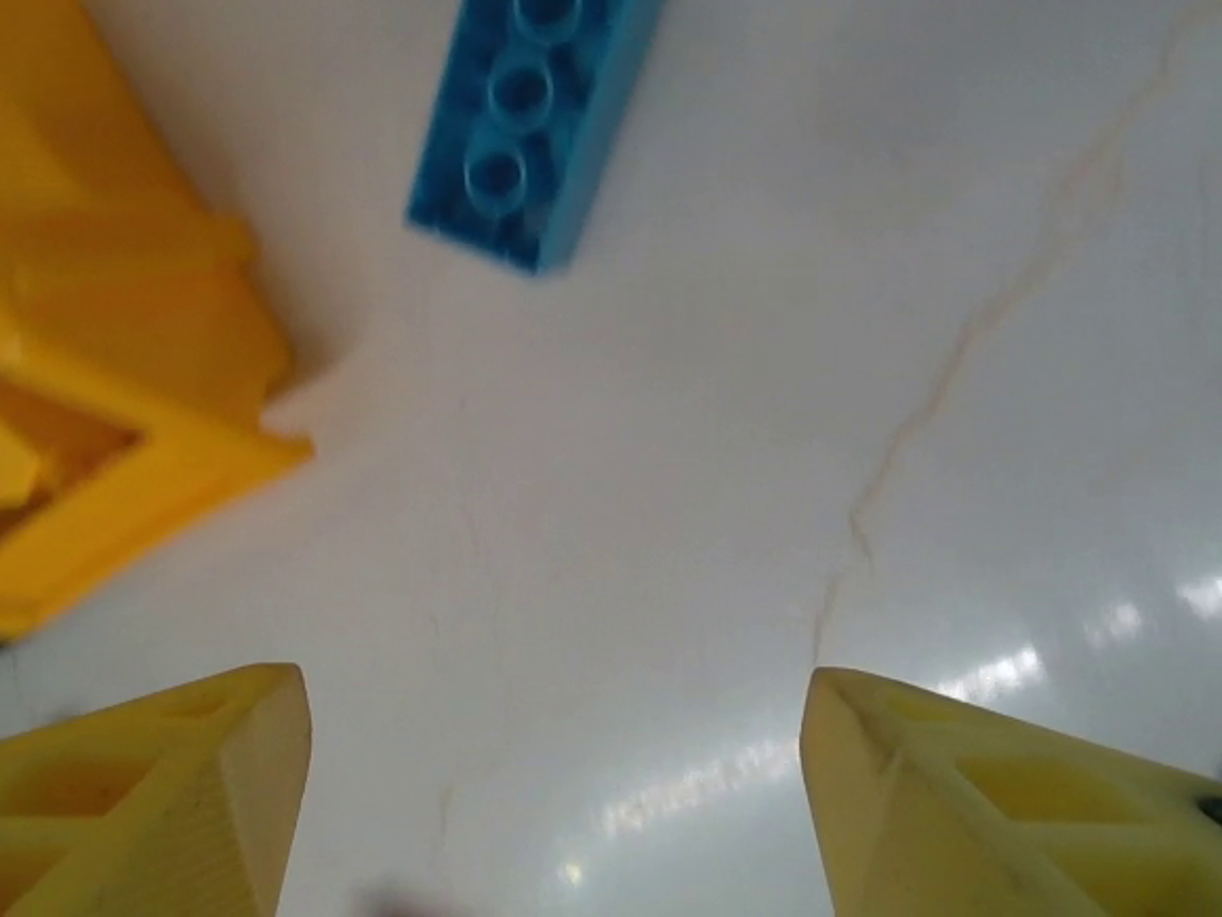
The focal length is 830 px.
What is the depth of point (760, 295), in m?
0.169
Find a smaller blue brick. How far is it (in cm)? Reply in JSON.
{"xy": [556, 22], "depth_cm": 14.9}
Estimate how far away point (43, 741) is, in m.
0.072
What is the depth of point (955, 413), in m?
0.162
